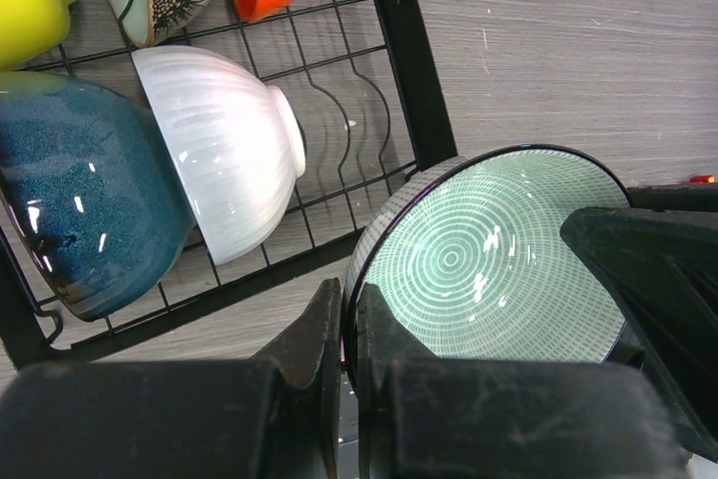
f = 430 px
If the robot picked up the dish rack near (28, 323), would it need to carry it left or right to reach the white bowl near (225, 119)? -> right
In the image, to move the white bowl near (225, 119) to the dish rack near (28, 323), is the direction down or up? -> down
